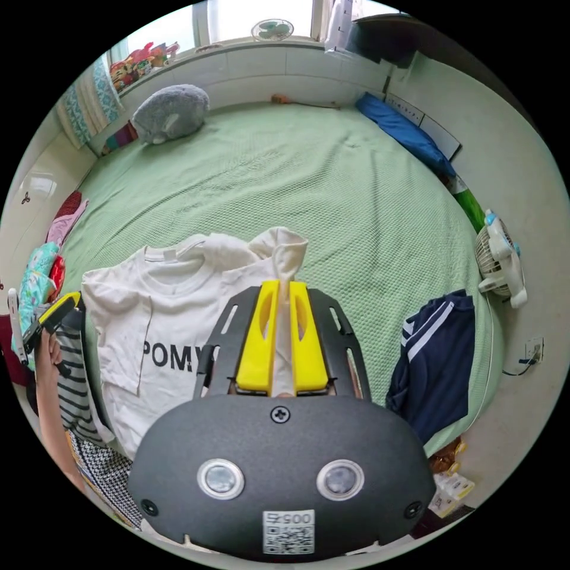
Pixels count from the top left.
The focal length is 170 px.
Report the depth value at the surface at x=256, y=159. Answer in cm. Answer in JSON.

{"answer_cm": 43.2}

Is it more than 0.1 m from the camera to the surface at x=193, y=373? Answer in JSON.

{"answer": true}

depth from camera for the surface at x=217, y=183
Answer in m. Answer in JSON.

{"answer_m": 0.401}

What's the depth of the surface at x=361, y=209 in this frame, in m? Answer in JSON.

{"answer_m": 0.354}

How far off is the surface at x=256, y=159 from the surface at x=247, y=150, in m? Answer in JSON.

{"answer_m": 0.081}

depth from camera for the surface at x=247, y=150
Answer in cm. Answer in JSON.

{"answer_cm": 45.3}

